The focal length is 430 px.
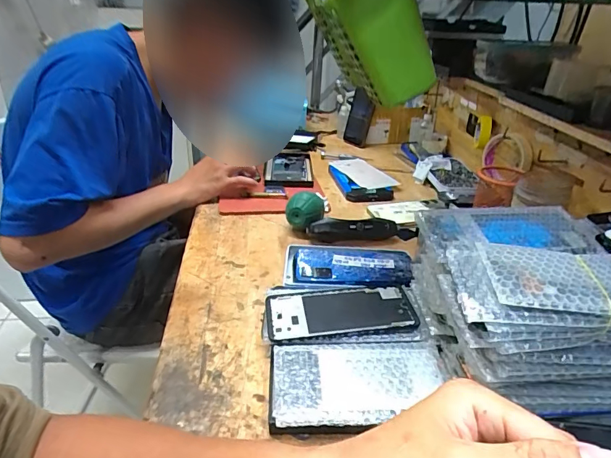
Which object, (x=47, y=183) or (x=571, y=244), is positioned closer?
(x=571, y=244)

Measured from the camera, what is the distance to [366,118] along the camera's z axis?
1057mm

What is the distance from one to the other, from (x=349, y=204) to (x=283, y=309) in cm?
35.5

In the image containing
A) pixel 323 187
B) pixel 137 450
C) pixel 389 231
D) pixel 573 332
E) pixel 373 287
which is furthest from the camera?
pixel 323 187

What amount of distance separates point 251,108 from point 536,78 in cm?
59.0

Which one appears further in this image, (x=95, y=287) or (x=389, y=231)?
(x=95, y=287)

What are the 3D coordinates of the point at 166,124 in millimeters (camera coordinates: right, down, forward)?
(-264, -198, 823)

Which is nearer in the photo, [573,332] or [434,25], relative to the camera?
[573,332]

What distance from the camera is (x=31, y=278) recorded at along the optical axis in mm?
706

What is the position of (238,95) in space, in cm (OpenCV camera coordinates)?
(-15.5, -30.8, 100.0)

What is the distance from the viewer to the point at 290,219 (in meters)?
0.66

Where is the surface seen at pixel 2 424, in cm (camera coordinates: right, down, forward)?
(-19.7, 12.7, 28.0)

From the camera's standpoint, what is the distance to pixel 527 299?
327mm

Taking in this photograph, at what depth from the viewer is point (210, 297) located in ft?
1.73

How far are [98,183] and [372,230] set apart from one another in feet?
1.31

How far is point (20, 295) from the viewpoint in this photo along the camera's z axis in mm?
705

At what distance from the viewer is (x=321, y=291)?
50.7 cm

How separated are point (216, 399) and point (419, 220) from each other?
0.27 metres

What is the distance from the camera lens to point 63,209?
56.8 cm

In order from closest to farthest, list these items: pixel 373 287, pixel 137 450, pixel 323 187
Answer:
pixel 137 450 < pixel 373 287 < pixel 323 187

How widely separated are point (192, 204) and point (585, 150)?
592 millimetres

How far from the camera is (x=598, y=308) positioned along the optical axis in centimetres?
32.1

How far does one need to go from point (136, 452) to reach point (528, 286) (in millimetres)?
302
